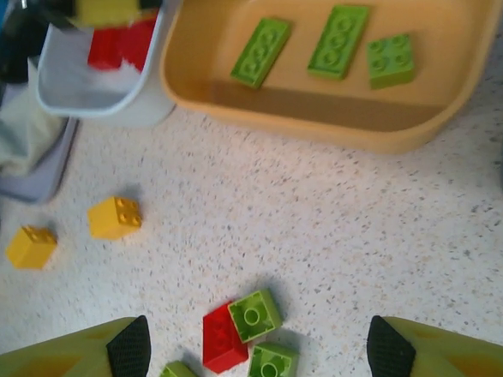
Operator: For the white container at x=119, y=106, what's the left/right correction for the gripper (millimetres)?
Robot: Left 123 millimetres
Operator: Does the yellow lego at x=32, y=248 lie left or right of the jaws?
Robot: Left
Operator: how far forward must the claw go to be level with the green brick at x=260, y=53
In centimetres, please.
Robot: 28.0 centimetres
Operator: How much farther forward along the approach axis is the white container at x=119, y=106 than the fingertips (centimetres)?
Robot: 24.2 centimetres
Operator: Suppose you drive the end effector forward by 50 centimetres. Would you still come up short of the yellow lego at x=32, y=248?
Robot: Nope
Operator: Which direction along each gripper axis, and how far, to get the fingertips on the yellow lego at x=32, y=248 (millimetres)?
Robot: Left 252 millimetres, down 133 millimetres, forward 248 millimetres
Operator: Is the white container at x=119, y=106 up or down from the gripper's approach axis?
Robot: Up
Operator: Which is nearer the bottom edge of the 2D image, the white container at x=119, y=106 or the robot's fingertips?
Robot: The robot's fingertips
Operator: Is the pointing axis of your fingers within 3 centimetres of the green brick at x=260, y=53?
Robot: Nope
